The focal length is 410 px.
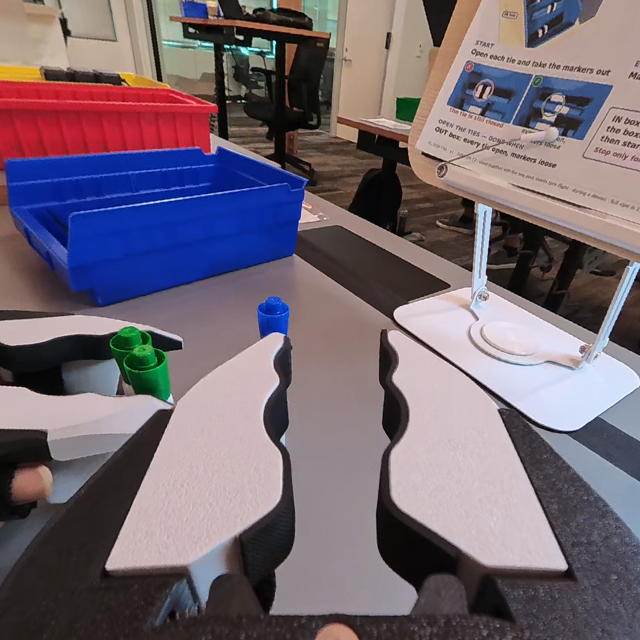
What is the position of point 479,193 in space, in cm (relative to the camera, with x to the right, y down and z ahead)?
(13.8, -10.3, 35.8)

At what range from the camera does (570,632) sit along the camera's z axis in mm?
49

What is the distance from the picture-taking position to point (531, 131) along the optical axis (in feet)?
1.127

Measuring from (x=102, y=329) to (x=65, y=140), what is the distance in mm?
693

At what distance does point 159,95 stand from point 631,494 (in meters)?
1.156

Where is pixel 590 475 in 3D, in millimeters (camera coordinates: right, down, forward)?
(207, 121, 291)

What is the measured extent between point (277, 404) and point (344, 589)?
17.1 cm

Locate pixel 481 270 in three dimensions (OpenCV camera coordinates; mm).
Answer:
(187, -51, 469)

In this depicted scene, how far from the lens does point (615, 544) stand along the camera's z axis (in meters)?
0.060

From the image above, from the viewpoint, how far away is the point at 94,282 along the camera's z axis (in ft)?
1.409

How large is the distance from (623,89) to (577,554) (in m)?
0.353

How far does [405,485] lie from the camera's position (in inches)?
2.83

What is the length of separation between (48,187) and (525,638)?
0.641 m

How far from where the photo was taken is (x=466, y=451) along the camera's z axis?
0.079 metres

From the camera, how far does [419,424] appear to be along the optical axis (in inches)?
3.41

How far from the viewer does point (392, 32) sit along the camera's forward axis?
16.124 feet

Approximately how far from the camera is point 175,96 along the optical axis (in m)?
1.016

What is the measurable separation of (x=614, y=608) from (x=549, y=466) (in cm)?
2.6
